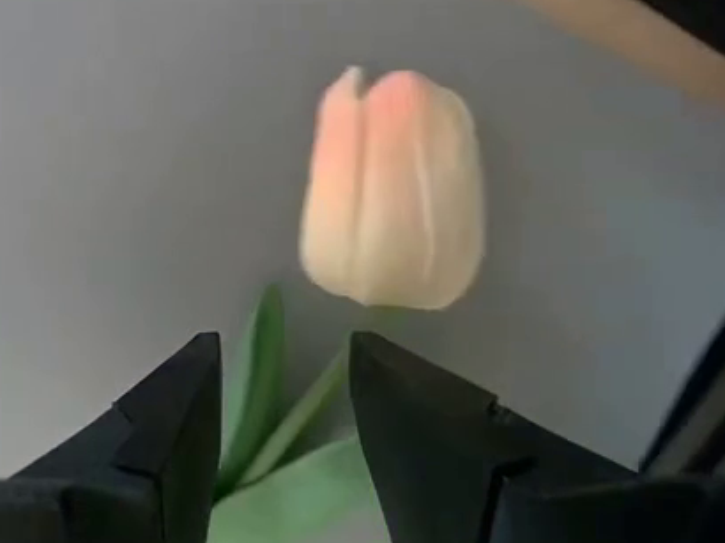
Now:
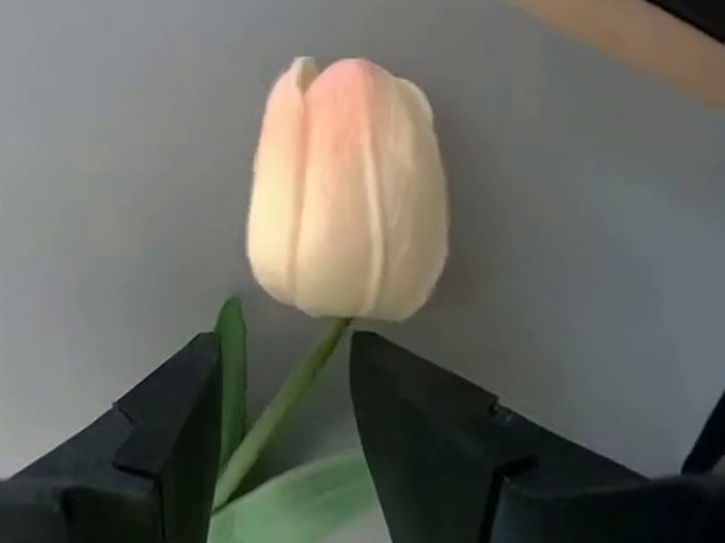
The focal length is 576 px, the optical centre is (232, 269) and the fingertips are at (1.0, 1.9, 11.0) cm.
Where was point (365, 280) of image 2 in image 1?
[415, 273]
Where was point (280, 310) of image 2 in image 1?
[331, 301]
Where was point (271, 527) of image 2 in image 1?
[307, 499]
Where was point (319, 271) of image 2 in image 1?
[374, 265]
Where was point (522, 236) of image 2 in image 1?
[539, 229]
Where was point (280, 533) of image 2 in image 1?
[308, 507]
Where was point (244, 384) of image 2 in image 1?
[280, 372]
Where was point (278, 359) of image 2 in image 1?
[323, 346]
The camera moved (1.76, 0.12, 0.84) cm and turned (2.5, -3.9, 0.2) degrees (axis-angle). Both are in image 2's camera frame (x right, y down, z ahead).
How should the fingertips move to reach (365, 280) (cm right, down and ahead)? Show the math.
Match in image 1: (415, 273)
Lens distortion: small
Corrected for the turn = (415, 273) rotated by (-2.5, 3.9, -0.2) degrees = (460, 298)
Parallax in x = 460 − 365 = 95 px
Pixels from centre = 460 − 232 = 228 px
Depth = (focal length × move right − pixels from centre × move ahead) ÷ parallax = (576 × 1.76 − 228 × 0.84) ÷ 95 = (1013.76 − 191.52) ÷ 95 = 822.24 ÷ 95 = 8.7 cm
Right of the camera = (x − centre x) × depth ÷ focal length = (365 − 232) × 8.7 ÷ 576 = 2.0 cm
Down from the camera = (y − centre y) × depth ÷ focal length = (280 − 269) × 8.7 ÷ 576 = 0.2 cm
From the fingertips = (right, down, depth) − fingertips = (2.0, 0.2, 8.7) − (1.0, 1.9, 11.0) = (1.0, -1.7, -2.3) cm
Is that point where the fingertips would close? no
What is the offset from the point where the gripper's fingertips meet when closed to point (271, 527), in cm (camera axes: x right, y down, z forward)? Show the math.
Match in image 1: (307, 499)
Lens distortion: small
Corrected for the turn = (307, 499) rotated by (-2.5, 3.9, -0.2) degrees = (350, 531)
Parallax in x = 350 − 271 = 79 px
Pixels from centre = 350 − 232 = 118 px
Depth = (focal length × move right − pixels from centre × move ahead) ÷ parallax = (576 × 1.76 − 118 × 0.84) ÷ 79 = (1013.76 − 99.12) ÷ 79 = 914.64 ÷ 79 = 11.6 cm
Right of the camera = (x − centre x) × depth ÷ focal length = (271 − 232) × 11.6 ÷ 576 = 0.8 cm
Down from the camera = (y − centre y) × depth ÷ focal length = (527 − 269) × 11.6 ÷ 576 = 5.2 cm
From the fingertips = (right, down, depth) − fingertips = (0.8, 5.2, 11.6) − (1.0, 1.9, 11.0) = (-0.2, 3.3, 0.6) cm
Is that point where the fingertips would close? no
